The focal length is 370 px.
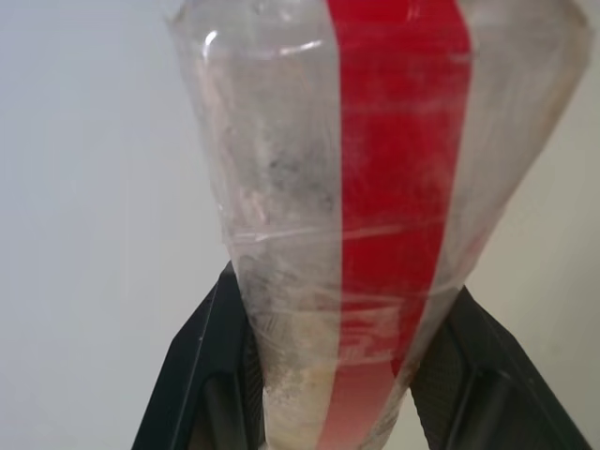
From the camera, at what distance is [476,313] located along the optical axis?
0.071 meters

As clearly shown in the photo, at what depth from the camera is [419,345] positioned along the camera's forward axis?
0.067m

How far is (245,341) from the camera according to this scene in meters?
0.064

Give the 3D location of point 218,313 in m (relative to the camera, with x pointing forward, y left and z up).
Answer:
(0.068, 0.015, -0.016)

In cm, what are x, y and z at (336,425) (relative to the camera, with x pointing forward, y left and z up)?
(8.0, -0.8, -4.3)

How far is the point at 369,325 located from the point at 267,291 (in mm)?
17

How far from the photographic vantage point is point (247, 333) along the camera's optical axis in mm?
65

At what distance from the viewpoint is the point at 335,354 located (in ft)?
0.198

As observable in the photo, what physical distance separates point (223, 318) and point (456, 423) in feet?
0.155

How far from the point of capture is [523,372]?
0.064 m

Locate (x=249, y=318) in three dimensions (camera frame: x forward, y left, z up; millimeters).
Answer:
(69, 10, -17)

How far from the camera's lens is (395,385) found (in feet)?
0.232

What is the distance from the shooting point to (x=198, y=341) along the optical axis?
0.064 m

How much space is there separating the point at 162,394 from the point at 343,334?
0.031 m

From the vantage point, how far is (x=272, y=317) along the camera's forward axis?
0.202 ft
